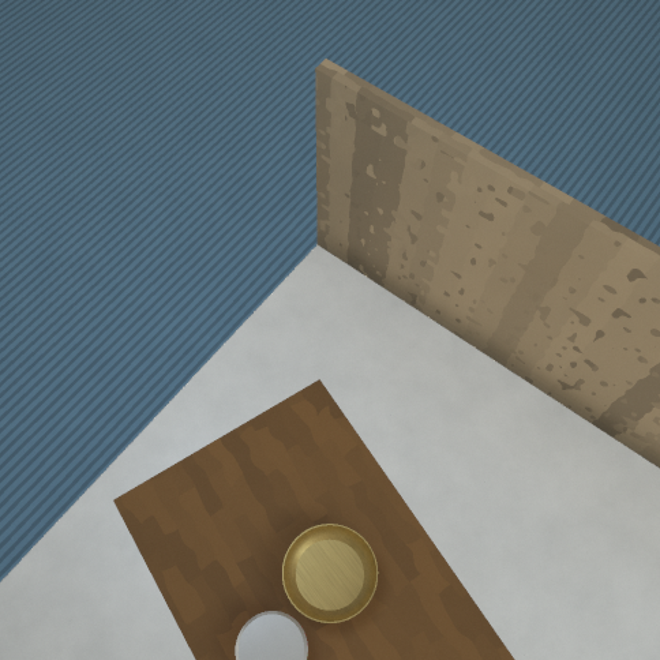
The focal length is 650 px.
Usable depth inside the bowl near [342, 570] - 2cm
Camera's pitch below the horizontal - 62 degrees
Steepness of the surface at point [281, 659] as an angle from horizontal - 0 degrees
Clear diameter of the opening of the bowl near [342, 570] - 11cm
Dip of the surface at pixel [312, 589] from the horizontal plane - 0 degrees
